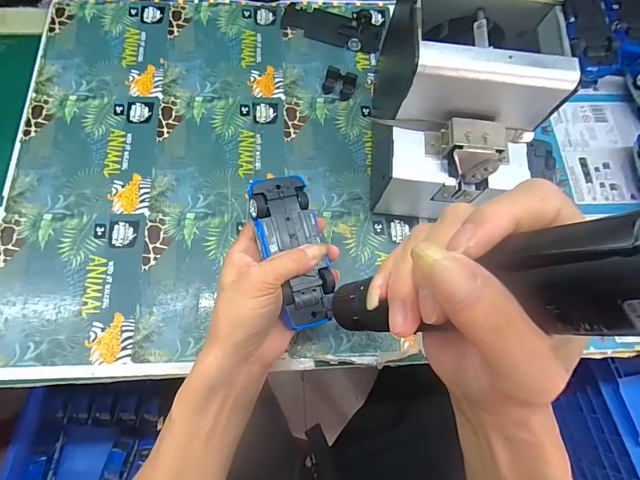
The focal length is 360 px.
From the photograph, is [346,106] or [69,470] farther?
[69,470]

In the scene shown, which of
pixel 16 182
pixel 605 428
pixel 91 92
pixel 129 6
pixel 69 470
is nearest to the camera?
pixel 16 182

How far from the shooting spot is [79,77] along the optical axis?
0.404 metres

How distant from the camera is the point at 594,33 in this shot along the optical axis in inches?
17.52

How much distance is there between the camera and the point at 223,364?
0.263 metres

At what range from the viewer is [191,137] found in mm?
394

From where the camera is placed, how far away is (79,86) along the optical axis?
400 mm

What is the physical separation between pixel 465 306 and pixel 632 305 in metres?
0.045

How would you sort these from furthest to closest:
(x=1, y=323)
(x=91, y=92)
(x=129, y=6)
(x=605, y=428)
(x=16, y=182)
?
1. (x=605, y=428)
2. (x=129, y=6)
3. (x=91, y=92)
4. (x=16, y=182)
5. (x=1, y=323)

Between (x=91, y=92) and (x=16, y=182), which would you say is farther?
(x=91, y=92)

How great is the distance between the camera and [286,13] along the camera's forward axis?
18.16 inches

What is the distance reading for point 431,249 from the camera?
0.132 meters

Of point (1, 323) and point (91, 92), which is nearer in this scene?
point (1, 323)

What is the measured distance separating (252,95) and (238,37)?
0.291ft

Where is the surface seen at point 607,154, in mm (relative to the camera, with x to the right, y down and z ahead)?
(333, -99, 439)

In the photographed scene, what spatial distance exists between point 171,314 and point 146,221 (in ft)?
0.326

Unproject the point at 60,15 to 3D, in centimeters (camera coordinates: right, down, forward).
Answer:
(-32.0, -27.7, 42.7)

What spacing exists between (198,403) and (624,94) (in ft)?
1.893

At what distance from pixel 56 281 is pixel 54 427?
696 millimetres

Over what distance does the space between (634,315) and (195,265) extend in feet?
1.053

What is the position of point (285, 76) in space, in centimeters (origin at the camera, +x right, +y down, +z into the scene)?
(-4.2, -19.7, 43.3)

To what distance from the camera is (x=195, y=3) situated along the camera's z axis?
1.485ft

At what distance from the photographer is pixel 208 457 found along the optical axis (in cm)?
26.8
